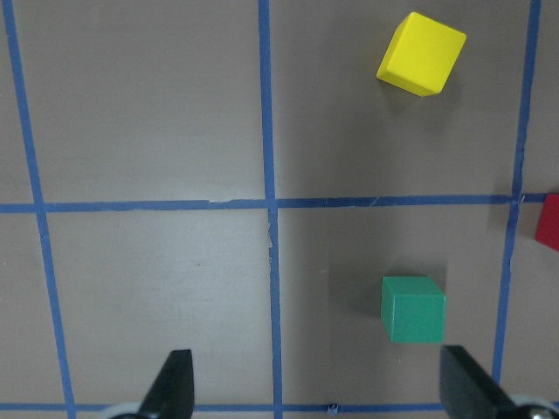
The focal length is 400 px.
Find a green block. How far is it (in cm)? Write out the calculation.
Location: (414, 303)
Opposite edges: (413, 277), (413, 342)
Apparent size = 342 − 277 = 65 px
Real size ≈ 6.4 cm
Distance from the camera = focal length × real size / apparent size = 400 × 6.4 / 65 = 39.4 cm
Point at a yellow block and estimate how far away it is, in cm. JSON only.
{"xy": [424, 48], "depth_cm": 32.8}
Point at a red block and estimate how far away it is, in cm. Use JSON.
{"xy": [546, 220], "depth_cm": 39.9}
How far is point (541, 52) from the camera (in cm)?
37.3
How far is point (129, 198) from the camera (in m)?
0.414
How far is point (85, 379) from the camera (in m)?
0.462
